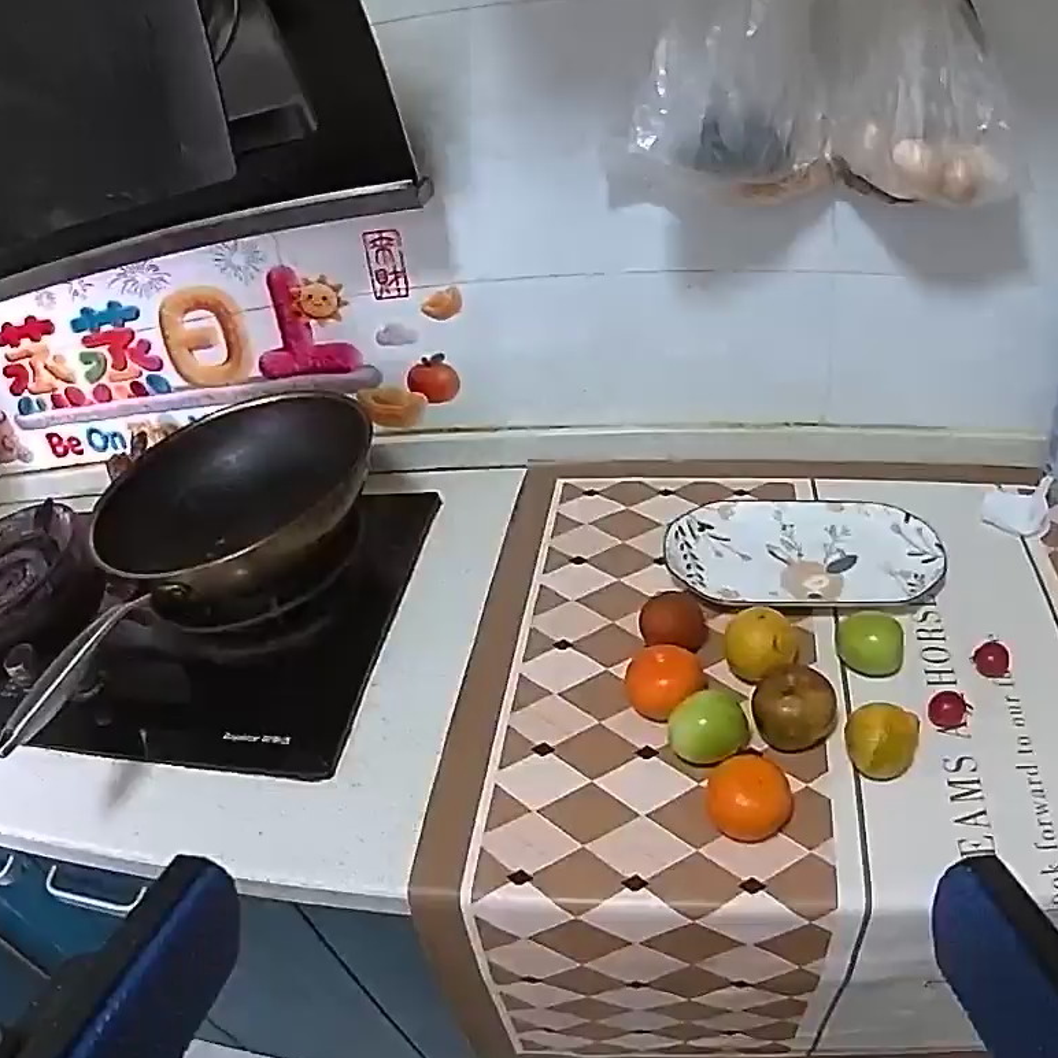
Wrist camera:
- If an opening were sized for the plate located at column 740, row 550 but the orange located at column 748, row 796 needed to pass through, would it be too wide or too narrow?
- Too wide.
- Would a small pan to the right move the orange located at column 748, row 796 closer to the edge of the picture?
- No.
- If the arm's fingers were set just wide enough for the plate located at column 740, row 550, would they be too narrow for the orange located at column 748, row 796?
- No.
